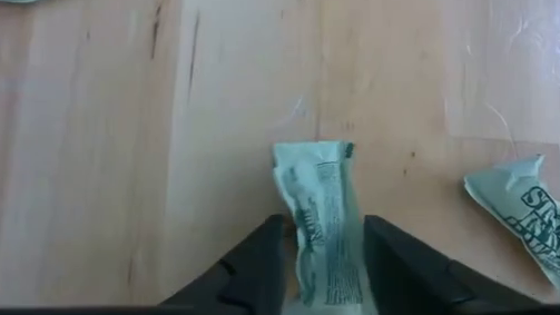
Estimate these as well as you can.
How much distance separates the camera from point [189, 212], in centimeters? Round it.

~10 cm.

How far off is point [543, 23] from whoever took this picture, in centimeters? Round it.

~13 cm.

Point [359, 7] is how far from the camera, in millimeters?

~121 mm.

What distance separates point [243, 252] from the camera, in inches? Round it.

~3 in.

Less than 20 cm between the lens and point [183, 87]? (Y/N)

Y.

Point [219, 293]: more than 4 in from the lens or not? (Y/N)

N.

